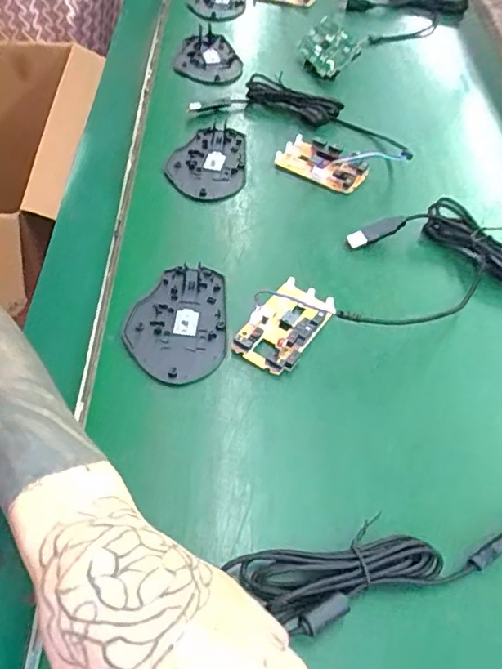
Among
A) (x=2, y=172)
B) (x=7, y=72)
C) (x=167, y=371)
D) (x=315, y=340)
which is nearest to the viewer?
(x=167, y=371)

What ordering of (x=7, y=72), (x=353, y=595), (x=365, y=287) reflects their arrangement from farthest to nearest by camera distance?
(x=7, y=72)
(x=365, y=287)
(x=353, y=595)

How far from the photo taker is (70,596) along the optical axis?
0.631 feet

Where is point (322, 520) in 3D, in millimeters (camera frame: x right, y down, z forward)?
(42, 110, 311)

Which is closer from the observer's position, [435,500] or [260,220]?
[435,500]

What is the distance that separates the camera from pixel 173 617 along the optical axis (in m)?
0.190

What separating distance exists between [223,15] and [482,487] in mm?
704

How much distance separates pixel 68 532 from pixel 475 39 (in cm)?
83.3

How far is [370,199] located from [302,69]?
10.08 inches

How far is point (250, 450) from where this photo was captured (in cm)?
33.7

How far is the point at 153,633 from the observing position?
18.4 centimetres

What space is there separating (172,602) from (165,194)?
0.396 meters

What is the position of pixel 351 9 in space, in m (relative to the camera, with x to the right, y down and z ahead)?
(0.127, -0.426, 0.802)

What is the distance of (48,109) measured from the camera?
3.133 ft

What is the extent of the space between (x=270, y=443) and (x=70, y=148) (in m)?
0.837

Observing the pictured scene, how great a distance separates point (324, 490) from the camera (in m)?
0.324

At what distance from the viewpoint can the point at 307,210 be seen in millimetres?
500

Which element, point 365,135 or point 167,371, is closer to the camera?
point 167,371

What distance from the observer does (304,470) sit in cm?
33.3

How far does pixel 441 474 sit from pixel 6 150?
3.312 ft

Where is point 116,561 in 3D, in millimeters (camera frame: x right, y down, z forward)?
(-54, 92, 204)

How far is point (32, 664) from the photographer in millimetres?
244

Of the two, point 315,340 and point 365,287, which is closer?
point 315,340
